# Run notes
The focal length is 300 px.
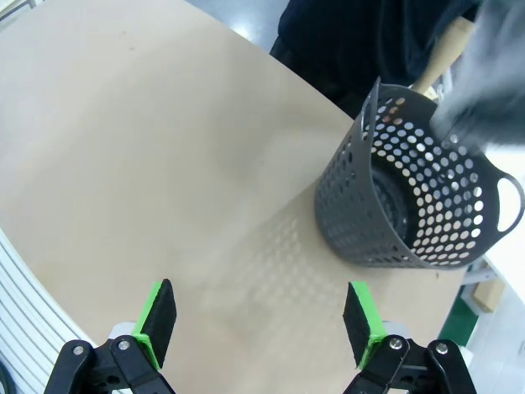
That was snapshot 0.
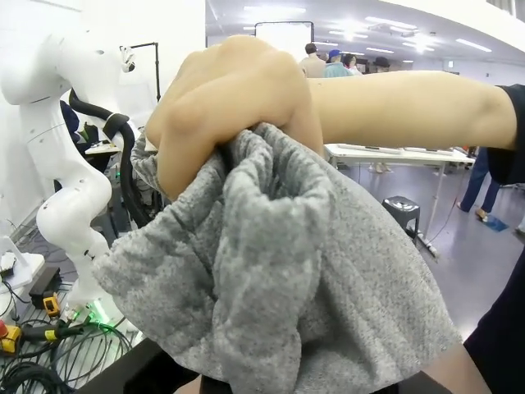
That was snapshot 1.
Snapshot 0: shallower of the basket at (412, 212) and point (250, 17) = the basket at (412, 212)
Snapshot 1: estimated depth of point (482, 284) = 177.7 cm
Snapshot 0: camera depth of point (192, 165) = 47.3 cm
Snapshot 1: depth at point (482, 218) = 264.0 cm
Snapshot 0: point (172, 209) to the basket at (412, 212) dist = 42.0 cm
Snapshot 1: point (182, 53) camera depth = 340.0 cm
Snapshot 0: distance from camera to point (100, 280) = 38.6 cm
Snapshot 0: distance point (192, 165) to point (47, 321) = 42.4 cm
